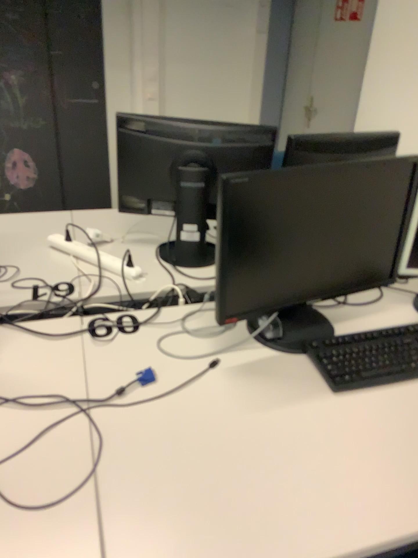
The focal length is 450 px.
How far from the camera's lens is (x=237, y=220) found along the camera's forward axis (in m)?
1.01

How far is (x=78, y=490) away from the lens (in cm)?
81

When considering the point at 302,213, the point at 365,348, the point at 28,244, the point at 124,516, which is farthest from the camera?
the point at 28,244

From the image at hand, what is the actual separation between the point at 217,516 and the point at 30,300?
893 mm

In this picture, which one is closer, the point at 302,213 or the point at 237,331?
the point at 302,213

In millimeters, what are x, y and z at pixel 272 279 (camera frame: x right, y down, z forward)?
(158, 15, 1123)

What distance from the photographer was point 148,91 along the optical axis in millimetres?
3736

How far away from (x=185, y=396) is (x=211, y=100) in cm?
341

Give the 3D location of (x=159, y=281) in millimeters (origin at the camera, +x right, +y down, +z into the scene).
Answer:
(-165, 28, 1523)

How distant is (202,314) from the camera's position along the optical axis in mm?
1347

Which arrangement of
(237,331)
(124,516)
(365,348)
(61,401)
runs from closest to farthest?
(124,516), (61,401), (365,348), (237,331)

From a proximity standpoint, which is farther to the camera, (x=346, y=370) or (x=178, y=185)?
(x=178, y=185)

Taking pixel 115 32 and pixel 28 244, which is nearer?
pixel 28 244

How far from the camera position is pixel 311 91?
11.1ft

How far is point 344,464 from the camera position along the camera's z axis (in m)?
0.89

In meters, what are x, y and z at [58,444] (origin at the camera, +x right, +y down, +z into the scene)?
(-0.30, 0.34, 0.90)

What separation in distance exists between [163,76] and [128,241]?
2480 millimetres

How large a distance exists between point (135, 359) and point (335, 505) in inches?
22.4

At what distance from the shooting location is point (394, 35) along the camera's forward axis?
2.22m

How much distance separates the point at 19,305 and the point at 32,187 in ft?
9.08

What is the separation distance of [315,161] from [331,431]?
0.99 m

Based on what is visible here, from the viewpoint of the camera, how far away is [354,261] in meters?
1.23

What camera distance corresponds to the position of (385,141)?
5.57ft
